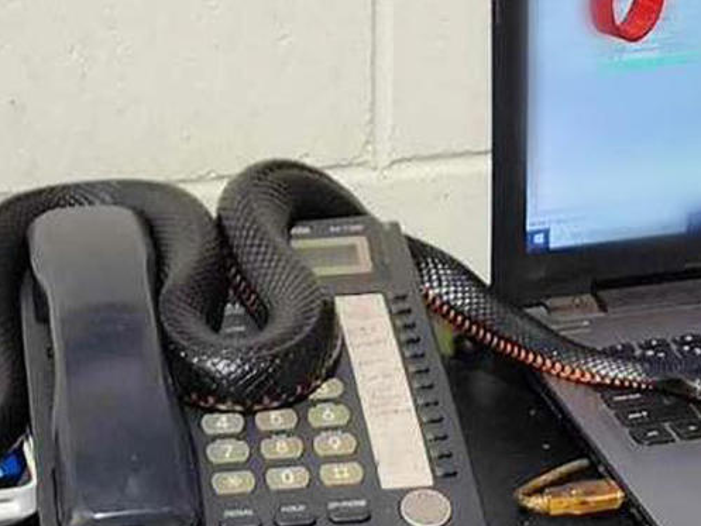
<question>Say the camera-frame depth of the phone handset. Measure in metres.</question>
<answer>1.20</answer>
